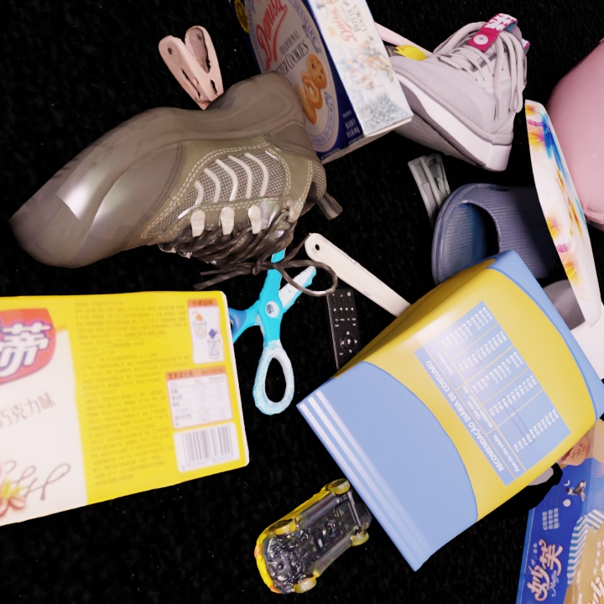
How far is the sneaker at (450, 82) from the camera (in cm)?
64.3
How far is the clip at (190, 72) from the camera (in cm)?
54.7
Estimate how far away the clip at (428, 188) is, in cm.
73.2
